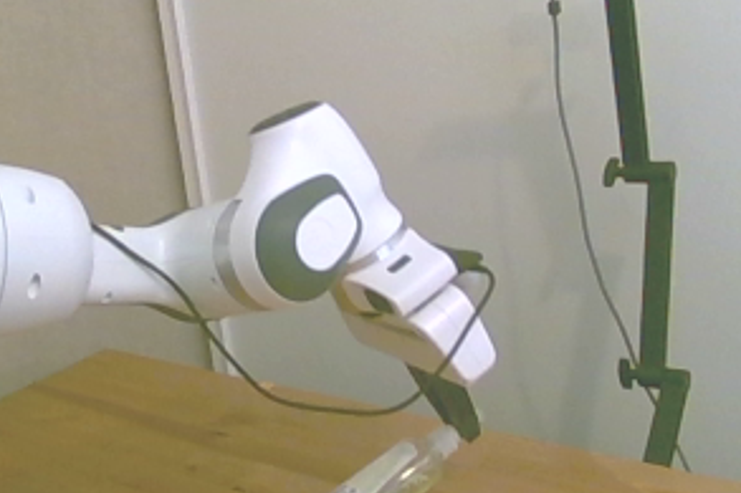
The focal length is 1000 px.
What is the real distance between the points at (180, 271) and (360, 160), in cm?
17.1
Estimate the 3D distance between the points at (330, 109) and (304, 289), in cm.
15.7
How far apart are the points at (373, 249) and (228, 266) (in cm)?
13.0
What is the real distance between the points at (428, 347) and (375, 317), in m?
0.057
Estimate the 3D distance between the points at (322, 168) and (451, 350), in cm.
17.6
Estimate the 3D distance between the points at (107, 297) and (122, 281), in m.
0.017
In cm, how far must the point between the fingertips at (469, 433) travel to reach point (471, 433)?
1.1
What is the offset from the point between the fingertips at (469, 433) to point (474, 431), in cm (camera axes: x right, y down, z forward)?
0.2, -0.4, -1.0
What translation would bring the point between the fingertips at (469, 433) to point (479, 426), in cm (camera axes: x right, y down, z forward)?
0.7, -0.9, -0.9
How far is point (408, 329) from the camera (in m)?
0.843
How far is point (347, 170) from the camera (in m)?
0.800
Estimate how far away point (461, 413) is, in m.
0.898
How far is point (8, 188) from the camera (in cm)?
58.6
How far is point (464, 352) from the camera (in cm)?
79.1
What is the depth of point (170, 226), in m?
0.821
